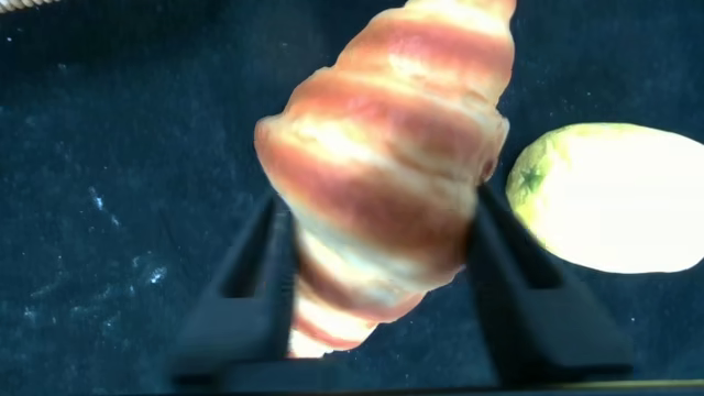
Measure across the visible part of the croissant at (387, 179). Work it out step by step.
Actual span ≈ 6.2 cm
Opposite edges: (268, 179), (487, 179)
Span in pixels = 487 - 268 = 219 px
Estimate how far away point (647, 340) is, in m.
0.22
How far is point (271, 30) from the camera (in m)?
0.14
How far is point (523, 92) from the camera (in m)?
0.16
